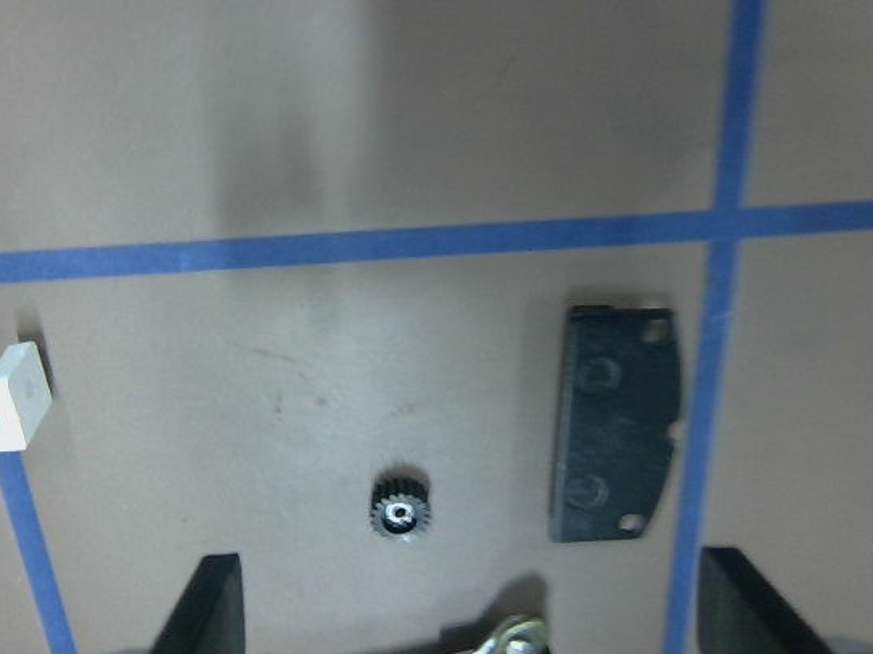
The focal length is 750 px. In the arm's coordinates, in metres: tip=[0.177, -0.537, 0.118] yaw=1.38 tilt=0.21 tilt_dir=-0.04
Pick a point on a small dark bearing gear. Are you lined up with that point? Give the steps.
Small dark bearing gear: at (401, 513)
Spot straight below the gripper: (434, 368)
Offset right in the image ≈ -0.012 m
Offset up in the image ≈ -0.057 m
Image right, in the arm's axes = (cos(yaw), sin(yaw)) = (cos(1.38), sin(1.38)) = (0.190, 0.982)
Image up, in the arm's axes = (-sin(yaw), cos(yaw)) = (-0.982, 0.190)
Move = offset right × image right + offset up × image up = -0.012 × (0.190, 0.982) + (-0.057) × (-0.982, 0.190) = (0.054, -0.023) m
Goal = tip + move = (0.177, -0.537) + (0.054, -0.023) = (0.231, -0.560) m
Distance to move = √(0.054² + (-0.023)²) = 0.059 m
Lined up (within 0.02 m)? 0.059 ≥ 0.02, so no
